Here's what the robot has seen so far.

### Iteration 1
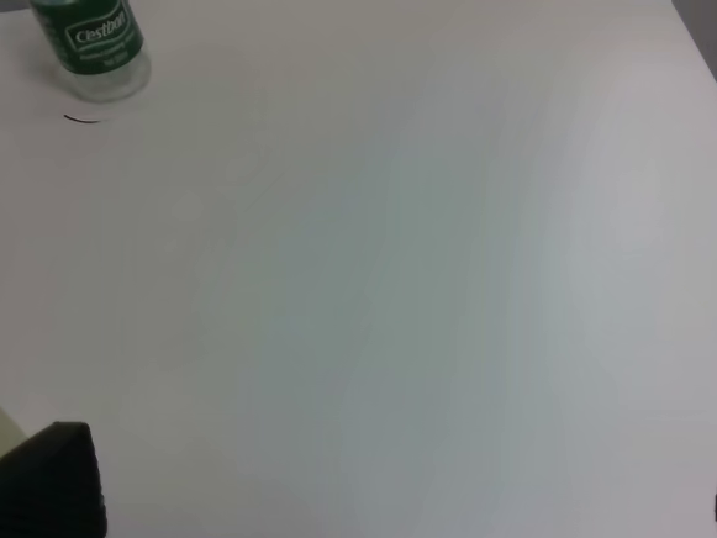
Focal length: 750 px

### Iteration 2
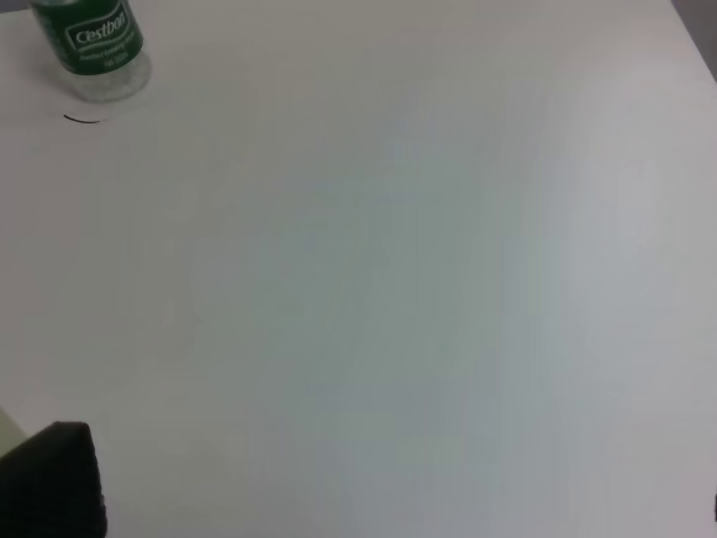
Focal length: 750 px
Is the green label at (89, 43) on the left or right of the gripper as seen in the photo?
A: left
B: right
A: left
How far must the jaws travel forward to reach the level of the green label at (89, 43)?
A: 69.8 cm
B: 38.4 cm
B: 38.4 cm
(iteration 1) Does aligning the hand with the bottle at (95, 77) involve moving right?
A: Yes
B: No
B: No
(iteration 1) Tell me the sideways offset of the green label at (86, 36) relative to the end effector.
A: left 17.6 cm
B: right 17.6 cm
A: left 17.6 cm
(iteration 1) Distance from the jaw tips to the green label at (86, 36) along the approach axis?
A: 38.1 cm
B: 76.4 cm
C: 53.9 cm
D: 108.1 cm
A: 38.1 cm
